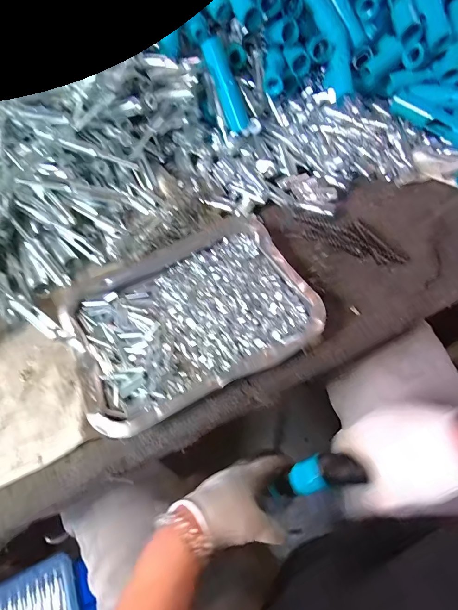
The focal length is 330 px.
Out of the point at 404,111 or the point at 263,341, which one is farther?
the point at 404,111

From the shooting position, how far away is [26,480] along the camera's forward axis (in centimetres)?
30.4

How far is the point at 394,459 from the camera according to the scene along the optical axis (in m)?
0.295

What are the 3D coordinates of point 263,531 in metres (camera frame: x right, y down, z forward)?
(0.036, 0.236, 0.348)

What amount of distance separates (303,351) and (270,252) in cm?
12.2

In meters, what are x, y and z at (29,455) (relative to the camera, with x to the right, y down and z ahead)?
(-0.188, 0.142, 0.315)

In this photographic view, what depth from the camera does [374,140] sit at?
48.3 cm

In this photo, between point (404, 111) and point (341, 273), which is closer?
point (341, 273)

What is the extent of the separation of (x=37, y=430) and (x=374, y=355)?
42.0cm

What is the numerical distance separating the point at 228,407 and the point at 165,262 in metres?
0.194

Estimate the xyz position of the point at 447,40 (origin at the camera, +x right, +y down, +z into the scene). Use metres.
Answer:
(0.304, -0.368, 0.466)

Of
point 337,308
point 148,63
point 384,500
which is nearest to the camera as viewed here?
point 384,500

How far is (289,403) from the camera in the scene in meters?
0.856

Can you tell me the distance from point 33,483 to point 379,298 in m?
0.393

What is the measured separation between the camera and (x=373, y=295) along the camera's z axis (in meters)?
0.380

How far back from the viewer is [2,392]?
1.161ft

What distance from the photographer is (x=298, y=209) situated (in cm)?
45.3

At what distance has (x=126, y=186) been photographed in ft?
1.650

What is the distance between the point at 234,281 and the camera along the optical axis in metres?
0.393

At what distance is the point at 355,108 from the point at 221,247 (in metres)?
0.308

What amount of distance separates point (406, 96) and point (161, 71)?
36.7cm

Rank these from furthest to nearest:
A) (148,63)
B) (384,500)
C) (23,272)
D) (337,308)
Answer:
(148,63)
(23,272)
(337,308)
(384,500)
